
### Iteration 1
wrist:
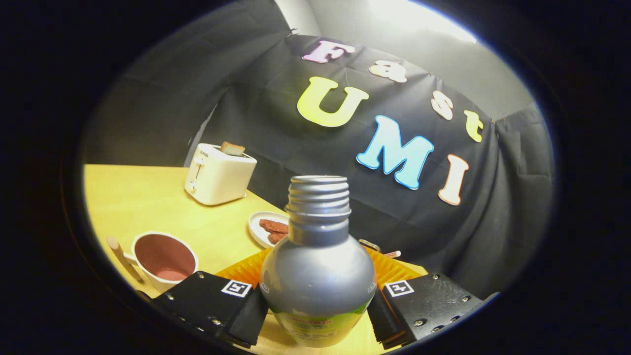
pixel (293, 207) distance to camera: 79mm

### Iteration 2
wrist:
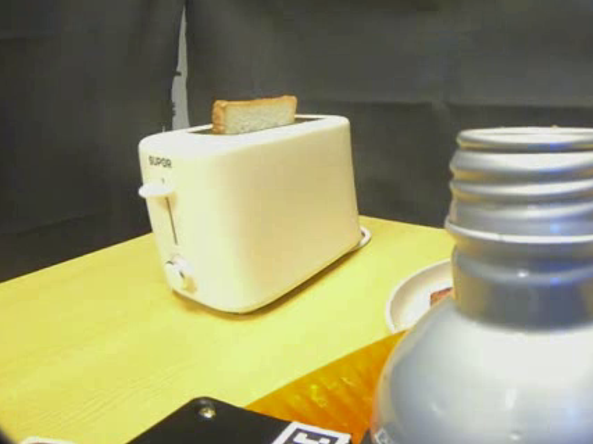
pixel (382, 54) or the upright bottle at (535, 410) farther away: Pixel (382, 54)
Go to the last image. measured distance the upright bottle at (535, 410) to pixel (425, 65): 588mm
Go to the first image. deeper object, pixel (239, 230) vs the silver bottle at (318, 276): Pixel (239, 230)
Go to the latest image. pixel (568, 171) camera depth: 62mm
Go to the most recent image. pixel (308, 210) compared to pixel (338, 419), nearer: Pixel (338, 419)
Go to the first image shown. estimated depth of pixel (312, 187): 76mm
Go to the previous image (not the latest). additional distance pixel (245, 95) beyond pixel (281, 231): 346mm
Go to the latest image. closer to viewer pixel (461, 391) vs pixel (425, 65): Pixel (461, 391)
